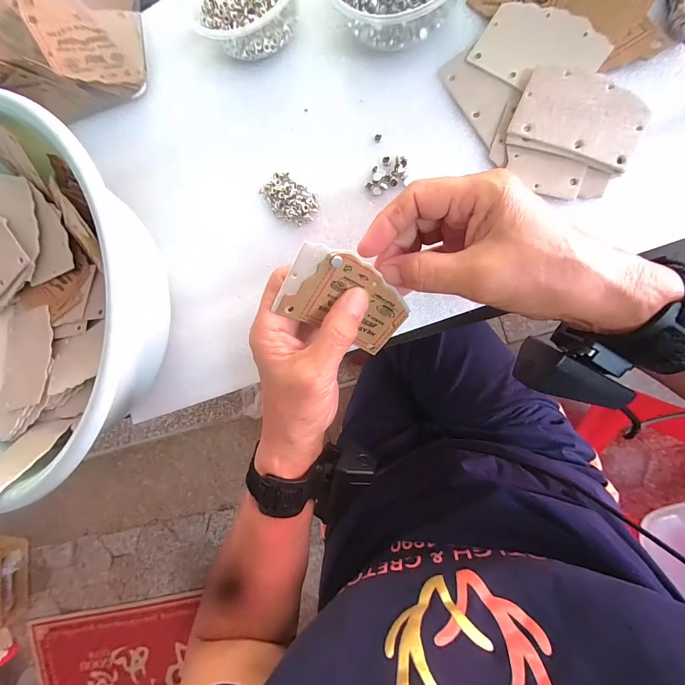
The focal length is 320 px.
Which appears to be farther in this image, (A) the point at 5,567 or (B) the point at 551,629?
(A) the point at 5,567

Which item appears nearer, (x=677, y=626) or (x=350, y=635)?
(x=677, y=626)

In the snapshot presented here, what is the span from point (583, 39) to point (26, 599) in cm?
222.7

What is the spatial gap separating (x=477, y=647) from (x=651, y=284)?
201mm

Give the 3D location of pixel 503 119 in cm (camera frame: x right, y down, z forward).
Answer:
(12.1, -16.8, 24.1)

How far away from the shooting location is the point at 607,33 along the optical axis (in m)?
0.228

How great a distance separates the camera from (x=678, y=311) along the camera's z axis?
153 mm

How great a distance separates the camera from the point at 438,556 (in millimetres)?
224

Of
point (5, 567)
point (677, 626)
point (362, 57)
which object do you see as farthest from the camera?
point (5, 567)

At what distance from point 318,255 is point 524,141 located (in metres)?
0.180

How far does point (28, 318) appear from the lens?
0.280 meters

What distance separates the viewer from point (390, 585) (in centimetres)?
21.2

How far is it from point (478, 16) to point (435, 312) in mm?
229

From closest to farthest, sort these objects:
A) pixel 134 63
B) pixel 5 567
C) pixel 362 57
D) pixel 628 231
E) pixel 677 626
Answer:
pixel 677 626 → pixel 628 231 → pixel 362 57 → pixel 134 63 → pixel 5 567

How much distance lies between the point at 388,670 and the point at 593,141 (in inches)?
13.71

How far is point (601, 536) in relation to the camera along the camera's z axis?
267 mm

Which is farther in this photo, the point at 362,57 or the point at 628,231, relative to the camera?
the point at 362,57

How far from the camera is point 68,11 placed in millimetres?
271

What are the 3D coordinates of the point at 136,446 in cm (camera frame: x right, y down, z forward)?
(-78.2, 39.3, 121.0)

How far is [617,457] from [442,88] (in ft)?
3.496

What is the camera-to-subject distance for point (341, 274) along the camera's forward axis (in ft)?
0.651

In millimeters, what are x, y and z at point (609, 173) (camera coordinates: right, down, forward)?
(191, -121, 228)

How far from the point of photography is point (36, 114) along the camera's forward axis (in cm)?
20.6
